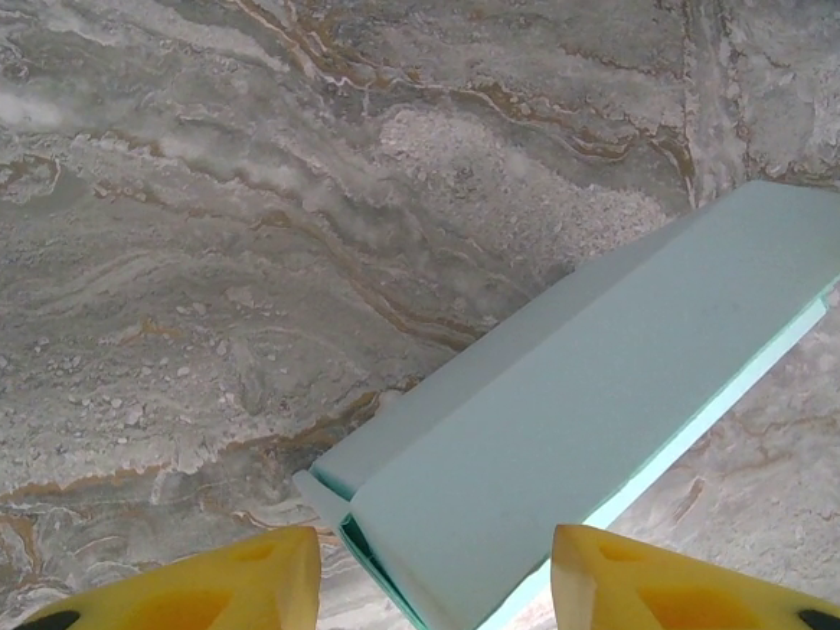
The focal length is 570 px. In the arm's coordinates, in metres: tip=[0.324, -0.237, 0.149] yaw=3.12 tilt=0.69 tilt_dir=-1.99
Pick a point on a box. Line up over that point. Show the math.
Box: at (607, 391)
Spot straight below the gripper: (408, 544)
Offset right in the image ≈ 0.046 m
Offset up in the image ≈ 0.031 m
Image right, in the arm's axes = (cos(yaw), sin(yaw)) = (cos(3.12), sin(3.12)) = (-1.000, 0.022)
Image up, in the arm's axes = (-sin(yaw), cos(yaw)) = (-0.022, -1.000)
Move = offset right × image right + offset up × image up = 0.046 × (-1.000, 0.022) + 0.031 × (-0.022, -1.000) = (-0.047, -0.030) m
Target = tip + move = (0.324, -0.237) + (-0.047, -0.030) = (0.277, -0.267) m
Length of the move = √((-0.047)² + (-0.030)²) = 0.056 m
Lined up before the move (within 0.02 m)? 0.056 ≥ 0.02, so no
